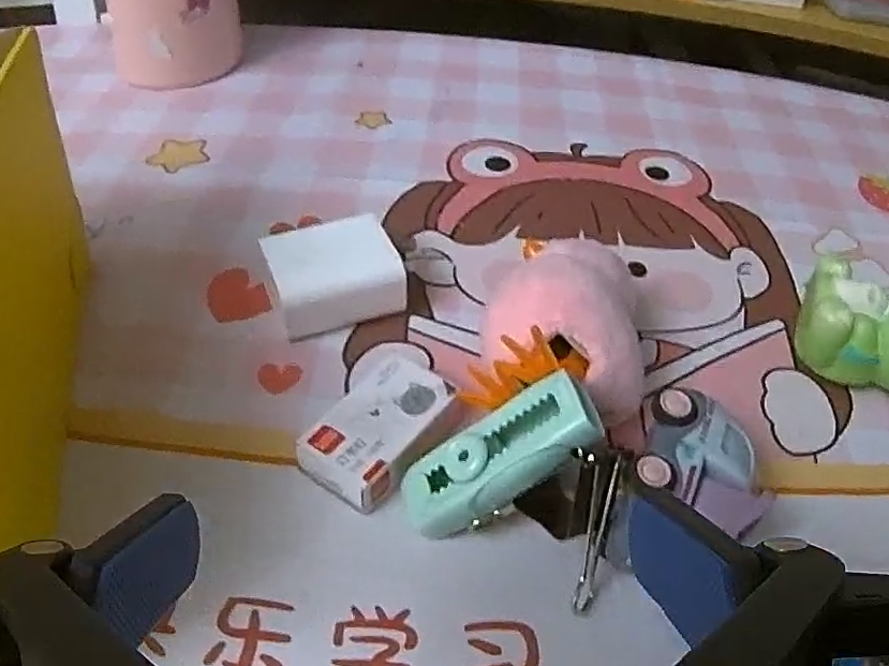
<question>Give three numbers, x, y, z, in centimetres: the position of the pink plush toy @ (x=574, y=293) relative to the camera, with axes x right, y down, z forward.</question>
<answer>(5.3, -0.6, 27.2)</answer>
